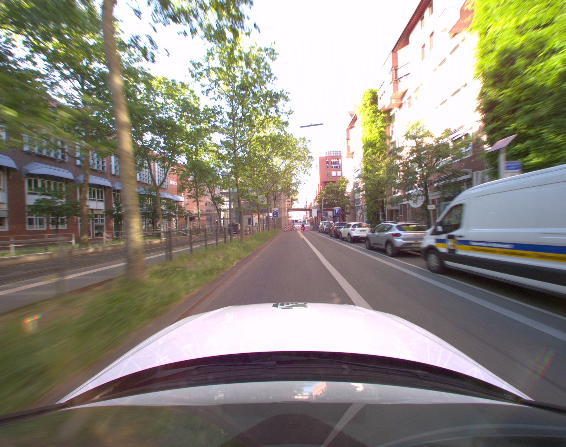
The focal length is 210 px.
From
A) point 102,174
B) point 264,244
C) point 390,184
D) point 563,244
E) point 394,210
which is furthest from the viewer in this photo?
point 102,174

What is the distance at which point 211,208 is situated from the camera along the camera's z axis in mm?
70890

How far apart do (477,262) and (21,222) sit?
1477 inches

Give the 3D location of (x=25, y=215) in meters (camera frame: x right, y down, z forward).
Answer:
(-28.58, -0.76, 23.09)

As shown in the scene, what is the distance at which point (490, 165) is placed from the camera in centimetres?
1144

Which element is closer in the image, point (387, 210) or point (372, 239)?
point (372, 239)

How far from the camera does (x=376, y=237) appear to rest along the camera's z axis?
11.0 meters

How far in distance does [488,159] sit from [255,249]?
44.3ft

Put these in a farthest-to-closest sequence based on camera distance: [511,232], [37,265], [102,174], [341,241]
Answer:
[102,174] → [341,241] → [37,265] → [511,232]

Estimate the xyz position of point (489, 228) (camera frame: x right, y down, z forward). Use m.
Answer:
(4.31, 0.13, 4.51)

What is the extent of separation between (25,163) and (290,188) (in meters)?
39.7

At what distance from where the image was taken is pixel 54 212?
25874mm

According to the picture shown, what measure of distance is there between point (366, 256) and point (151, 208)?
41.3m

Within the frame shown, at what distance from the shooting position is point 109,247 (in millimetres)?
14510

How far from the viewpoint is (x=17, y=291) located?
398 cm

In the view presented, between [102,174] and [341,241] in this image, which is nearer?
[341,241]

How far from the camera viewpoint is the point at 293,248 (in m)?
13.5

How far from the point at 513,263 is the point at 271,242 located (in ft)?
48.5

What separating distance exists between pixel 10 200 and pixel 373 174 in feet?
127

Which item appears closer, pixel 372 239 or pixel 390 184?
pixel 372 239

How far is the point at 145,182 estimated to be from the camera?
42227 mm

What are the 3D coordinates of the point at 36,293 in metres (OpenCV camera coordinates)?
(-4.59, 1.30, 3.89)

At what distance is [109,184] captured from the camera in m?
31.9
